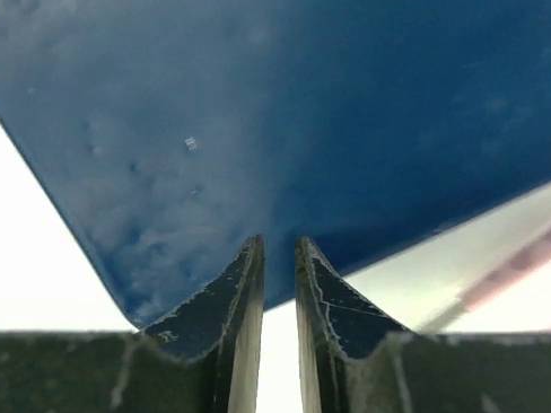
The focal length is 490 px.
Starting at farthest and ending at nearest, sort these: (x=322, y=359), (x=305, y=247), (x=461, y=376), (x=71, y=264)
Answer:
1. (x=71, y=264)
2. (x=305, y=247)
3. (x=322, y=359)
4. (x=461, y=376)

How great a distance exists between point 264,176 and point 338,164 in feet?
0.082

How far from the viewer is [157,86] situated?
0.156 metres

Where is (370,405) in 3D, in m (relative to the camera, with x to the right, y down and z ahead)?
(0.009, 0.019, 0.047)

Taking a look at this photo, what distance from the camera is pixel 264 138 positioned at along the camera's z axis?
160 millimetres

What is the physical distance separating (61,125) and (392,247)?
0.120 metres

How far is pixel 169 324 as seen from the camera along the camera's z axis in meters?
0.083

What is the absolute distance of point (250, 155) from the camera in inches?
6.37

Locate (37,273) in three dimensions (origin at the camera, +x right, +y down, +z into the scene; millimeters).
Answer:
(-119, 34, 247)

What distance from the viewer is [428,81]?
0.508 feet

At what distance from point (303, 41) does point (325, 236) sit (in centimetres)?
6.6

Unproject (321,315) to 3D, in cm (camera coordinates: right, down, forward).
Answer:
(0.8, 1.9, 8.7)

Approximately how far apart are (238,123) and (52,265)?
0.144m

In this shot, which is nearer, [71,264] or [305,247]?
[305,247]

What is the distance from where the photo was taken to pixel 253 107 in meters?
0.156

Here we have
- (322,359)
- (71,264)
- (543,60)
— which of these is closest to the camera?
(322,359)

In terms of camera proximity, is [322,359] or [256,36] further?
[256,36]

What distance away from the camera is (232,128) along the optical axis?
15.9cm

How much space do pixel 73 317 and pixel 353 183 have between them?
0.171 m

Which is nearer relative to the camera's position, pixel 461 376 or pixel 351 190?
pixel 461 376

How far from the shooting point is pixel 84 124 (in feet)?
0.527

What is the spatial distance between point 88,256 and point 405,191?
11.3 cm

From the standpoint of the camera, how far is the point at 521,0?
147mm
